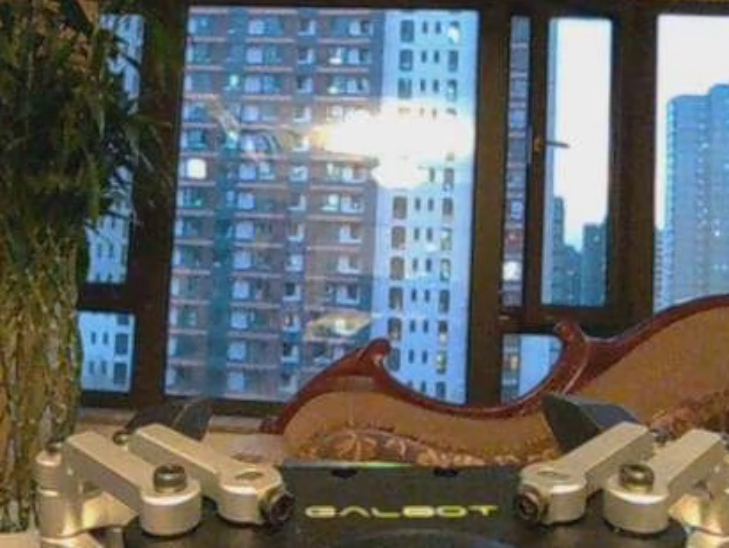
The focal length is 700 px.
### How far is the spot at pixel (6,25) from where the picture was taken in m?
1.7

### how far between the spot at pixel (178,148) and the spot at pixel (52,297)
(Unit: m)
1.0

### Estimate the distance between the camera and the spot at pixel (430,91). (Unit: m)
2.6

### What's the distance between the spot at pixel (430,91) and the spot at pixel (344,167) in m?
0.4

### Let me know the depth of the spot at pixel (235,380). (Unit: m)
2.6

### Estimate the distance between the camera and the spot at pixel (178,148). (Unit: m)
2.6

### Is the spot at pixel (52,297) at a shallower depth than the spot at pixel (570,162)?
yep

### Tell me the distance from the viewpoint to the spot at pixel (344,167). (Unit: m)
2.6

